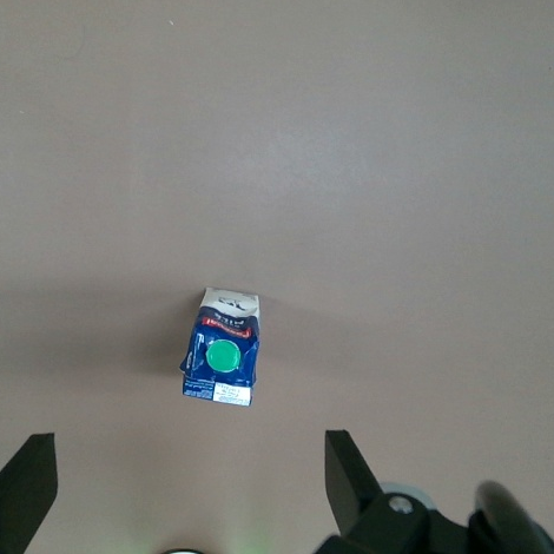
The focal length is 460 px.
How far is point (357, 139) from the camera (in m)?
0.626
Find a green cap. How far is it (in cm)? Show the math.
Pixel: (224, 356)
Opposite edges: (206, 355), (239, 355)
Apparent size = 239 - 206 = 33 px
Actual size ≈ 3.3 cm
Distance from the camera = focal length * actual size / apparent size = 460 * 3.3 / 33 = 46.0 cm
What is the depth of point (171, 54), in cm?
61.6
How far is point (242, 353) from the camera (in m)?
0.459
